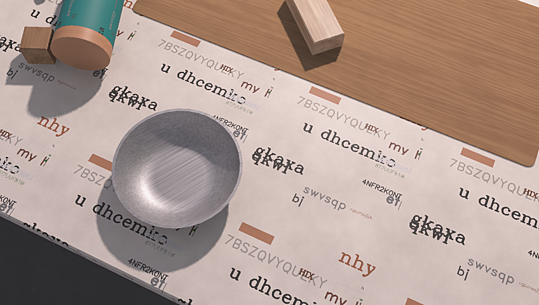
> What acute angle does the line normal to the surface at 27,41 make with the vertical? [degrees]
Around 0 deg
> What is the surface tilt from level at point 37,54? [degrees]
Around 90 deg
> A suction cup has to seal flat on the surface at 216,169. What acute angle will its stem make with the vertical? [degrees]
Around 24 deg
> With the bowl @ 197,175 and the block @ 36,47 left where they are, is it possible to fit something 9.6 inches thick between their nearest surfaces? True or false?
False
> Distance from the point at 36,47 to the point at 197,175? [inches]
Around 9.2 inches
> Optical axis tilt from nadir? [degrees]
Around 25 deg
